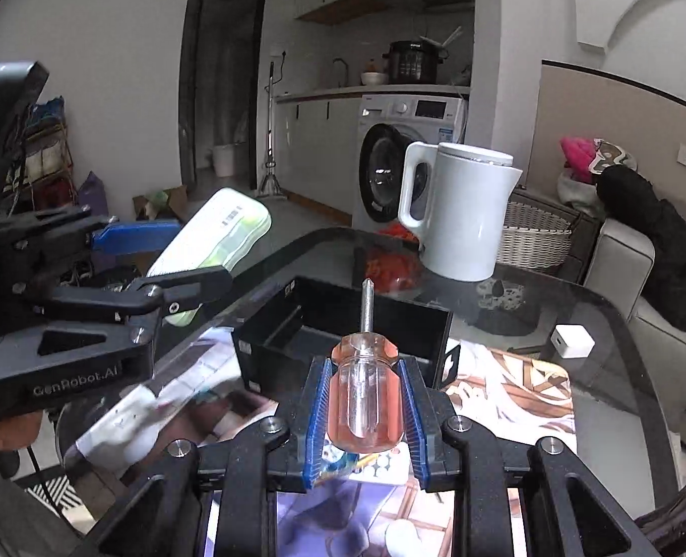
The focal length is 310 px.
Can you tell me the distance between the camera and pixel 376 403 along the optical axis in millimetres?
106

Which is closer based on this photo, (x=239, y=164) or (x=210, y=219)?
(x=210, y=219)

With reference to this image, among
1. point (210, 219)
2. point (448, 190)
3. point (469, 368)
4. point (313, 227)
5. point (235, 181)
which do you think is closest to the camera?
point (210, 219)

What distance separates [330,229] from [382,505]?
588mm

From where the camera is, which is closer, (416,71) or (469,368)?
(469,368)

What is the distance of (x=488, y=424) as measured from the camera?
0.810ft

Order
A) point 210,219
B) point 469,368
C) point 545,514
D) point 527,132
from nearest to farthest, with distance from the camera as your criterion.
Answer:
point 545,514 < point 210,219 < point 469,368 < point 527,132

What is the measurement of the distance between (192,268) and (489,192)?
441 mm

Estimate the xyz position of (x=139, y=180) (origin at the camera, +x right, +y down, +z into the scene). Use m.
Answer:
(-1.143, -0.554, 1.397)

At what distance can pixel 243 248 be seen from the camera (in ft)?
0.52

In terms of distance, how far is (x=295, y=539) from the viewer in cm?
15.9

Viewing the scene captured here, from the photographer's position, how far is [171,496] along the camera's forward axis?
0.159ft

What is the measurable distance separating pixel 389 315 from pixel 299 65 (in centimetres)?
272.3

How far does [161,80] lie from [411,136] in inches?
54.75

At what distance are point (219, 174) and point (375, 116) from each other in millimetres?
2594

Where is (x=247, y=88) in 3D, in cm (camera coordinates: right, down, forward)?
(-123.2, -239.1, 322.9)

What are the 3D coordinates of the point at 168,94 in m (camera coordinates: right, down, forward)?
(-0.984, -1.021, 1.286)

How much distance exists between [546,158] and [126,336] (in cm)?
175.3

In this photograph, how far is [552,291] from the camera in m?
0.48

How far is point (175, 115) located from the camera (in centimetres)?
137.1

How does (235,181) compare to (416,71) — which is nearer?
(416,71)

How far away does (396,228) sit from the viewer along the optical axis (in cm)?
113.9

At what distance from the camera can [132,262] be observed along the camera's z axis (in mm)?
1308
